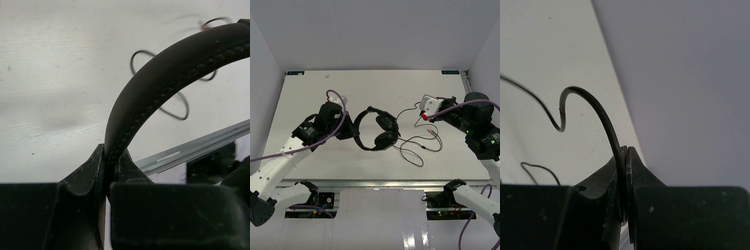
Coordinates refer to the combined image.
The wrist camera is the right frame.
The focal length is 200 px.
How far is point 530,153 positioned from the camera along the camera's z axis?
0.470 meters

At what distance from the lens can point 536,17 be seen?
551 mm

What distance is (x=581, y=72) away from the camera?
2.073 feet

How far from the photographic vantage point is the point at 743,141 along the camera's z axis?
58.2 centimetres

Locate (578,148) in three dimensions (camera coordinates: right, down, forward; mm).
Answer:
(-127, 64, 571)

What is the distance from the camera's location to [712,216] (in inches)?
1.21

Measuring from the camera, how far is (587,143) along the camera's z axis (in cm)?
59.7

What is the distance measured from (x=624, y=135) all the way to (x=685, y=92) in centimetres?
25.6

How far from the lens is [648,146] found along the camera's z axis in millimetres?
788

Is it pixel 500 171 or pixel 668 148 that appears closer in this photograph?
pixel 500 171

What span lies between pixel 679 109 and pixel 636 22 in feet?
1.048

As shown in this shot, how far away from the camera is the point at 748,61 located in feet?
1.709

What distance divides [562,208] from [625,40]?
2.461ft

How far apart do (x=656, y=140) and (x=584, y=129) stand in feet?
0.949

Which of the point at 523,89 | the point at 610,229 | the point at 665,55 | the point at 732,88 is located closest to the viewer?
the point at 610,229

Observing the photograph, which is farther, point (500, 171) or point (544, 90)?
point (544, 90)

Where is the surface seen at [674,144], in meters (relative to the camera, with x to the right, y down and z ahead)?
(0.178, 0.072, 0.720)
